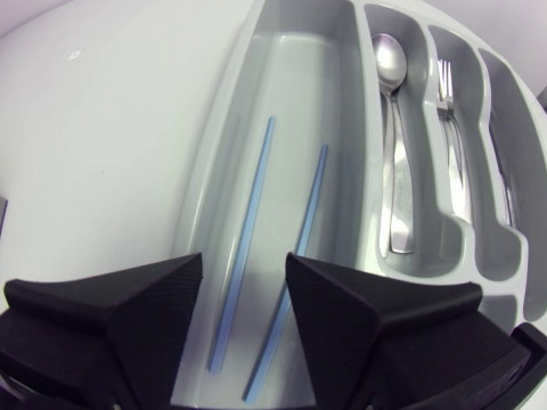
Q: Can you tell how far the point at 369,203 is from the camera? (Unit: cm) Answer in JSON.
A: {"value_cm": 11.7}
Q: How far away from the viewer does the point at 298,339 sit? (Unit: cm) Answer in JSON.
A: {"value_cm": 13.9}
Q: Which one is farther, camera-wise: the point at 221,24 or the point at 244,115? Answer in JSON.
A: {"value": "point at 221,24"}
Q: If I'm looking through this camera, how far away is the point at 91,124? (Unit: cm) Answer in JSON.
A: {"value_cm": 18.8}
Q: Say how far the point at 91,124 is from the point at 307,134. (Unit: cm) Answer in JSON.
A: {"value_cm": 19.3}
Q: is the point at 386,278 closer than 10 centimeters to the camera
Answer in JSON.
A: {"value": true}
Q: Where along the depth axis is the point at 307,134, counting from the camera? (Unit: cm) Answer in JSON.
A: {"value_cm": 18.4}
